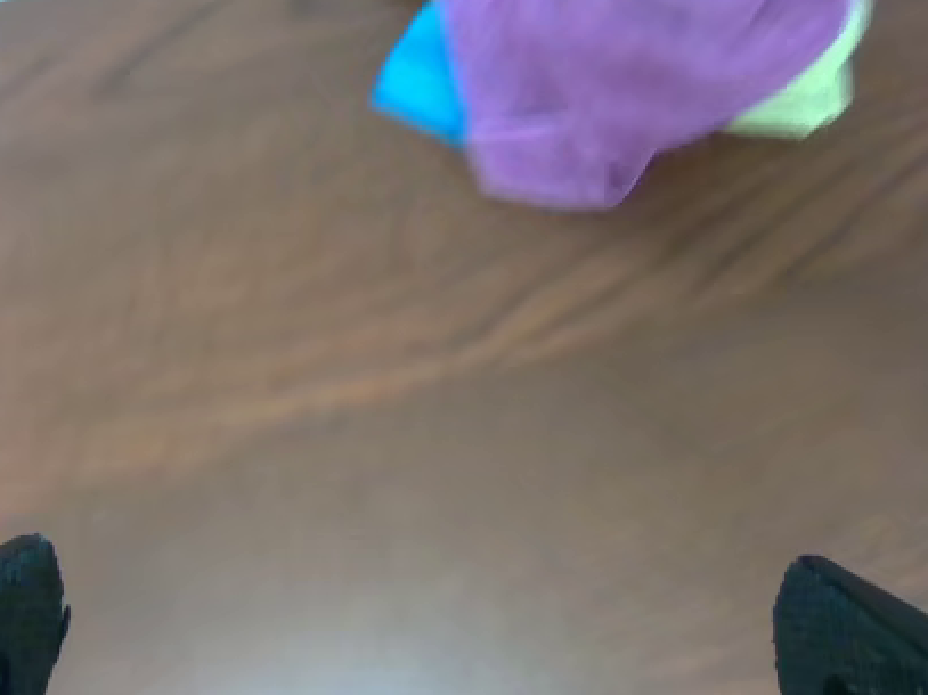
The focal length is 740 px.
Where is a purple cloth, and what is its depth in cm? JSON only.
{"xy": [632, 30], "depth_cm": 35.8}
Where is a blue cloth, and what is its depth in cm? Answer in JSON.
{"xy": [413, 96], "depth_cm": 41.9}
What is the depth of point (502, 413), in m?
0.372
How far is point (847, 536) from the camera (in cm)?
33.1
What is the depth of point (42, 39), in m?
0.487
